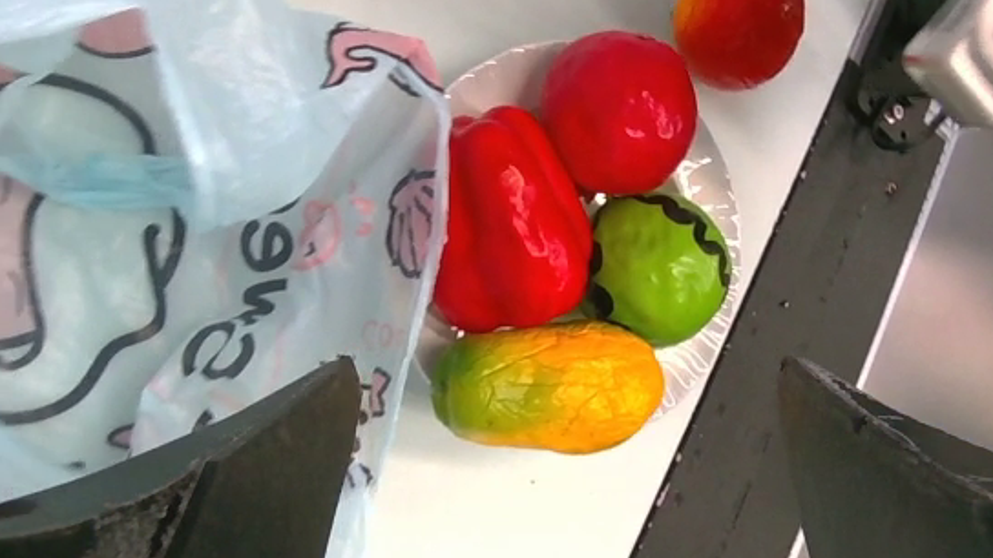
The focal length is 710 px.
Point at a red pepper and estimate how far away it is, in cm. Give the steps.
Location: (513, 270)
Opposite edges: (507, 325), (528, 113)
Apparent span = √((528 - 507)² + (325 - 113)²) = 213 px
Real span ≈ 9.2 cm
Depth = focal length × real span / apparent span = 710 × 9.2 / 213 = 30.7 cm
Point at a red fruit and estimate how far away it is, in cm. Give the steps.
Location: (617, 106)
Opposite edges: (618, 31), (618, 194)
Apparent span = 194 - 31 = 163 px
Real span ≈ 7.3 cm
Depth = focal length × real span / apparent span = 710 × 7.3 / 163 = 31.8 cm
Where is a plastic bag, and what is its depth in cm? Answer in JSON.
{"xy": [216, 159], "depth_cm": 22.2}
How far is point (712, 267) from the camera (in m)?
0.34
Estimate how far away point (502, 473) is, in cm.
38.8
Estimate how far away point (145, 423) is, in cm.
29.4
